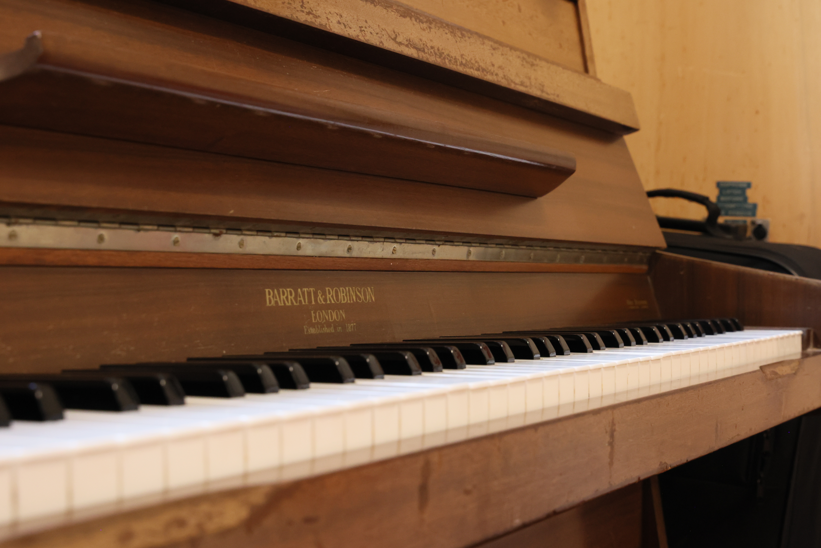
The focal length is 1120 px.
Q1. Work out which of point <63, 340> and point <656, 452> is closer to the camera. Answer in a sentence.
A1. That would be point <63, 340>.

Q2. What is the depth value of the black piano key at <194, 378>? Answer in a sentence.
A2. I'd say 60.3 centimeters.

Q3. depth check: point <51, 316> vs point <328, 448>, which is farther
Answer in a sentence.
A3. Point <51, 316> is the more distant one.

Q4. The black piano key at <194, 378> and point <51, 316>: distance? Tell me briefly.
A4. Around 12.0 centimeters.

